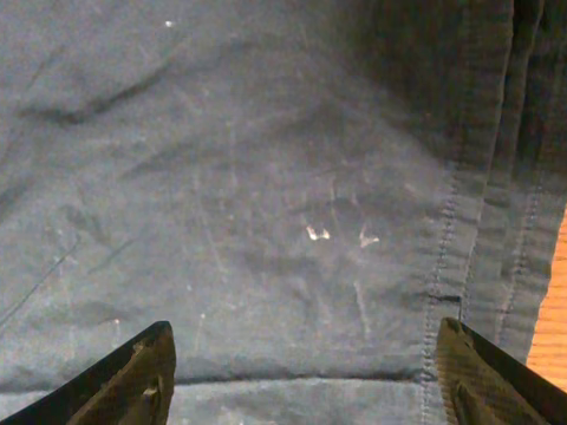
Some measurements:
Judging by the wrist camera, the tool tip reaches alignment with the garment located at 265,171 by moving up.
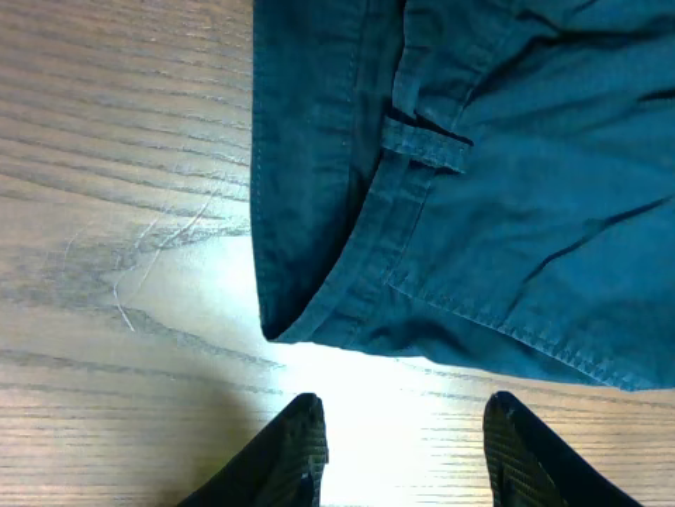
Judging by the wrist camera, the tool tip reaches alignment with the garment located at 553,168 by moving up.
